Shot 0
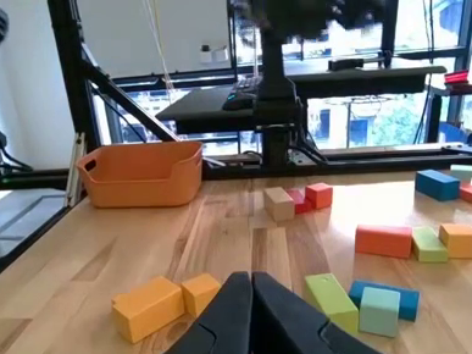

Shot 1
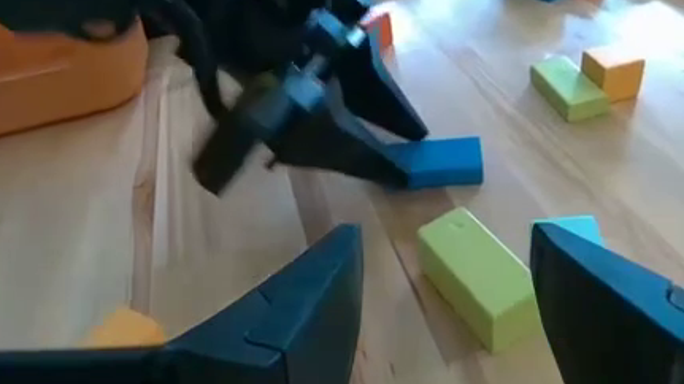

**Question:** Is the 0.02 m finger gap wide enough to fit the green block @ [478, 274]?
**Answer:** No

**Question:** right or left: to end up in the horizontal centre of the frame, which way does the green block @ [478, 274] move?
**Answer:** Left

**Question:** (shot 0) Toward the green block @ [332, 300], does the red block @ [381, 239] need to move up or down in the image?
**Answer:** Down

